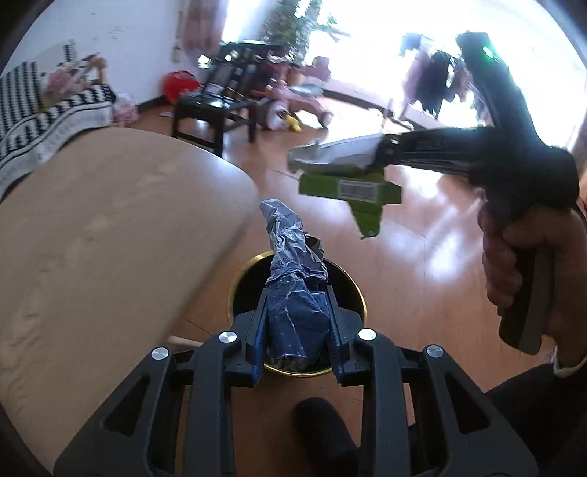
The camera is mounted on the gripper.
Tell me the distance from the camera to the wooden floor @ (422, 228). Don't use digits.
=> one hundred five centimetres
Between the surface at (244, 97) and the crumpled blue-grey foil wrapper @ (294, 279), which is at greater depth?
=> the surface at (244, 97)
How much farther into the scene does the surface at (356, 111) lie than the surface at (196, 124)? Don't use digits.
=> one hundred five centimetres
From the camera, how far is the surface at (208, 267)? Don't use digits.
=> eighteen centimetres
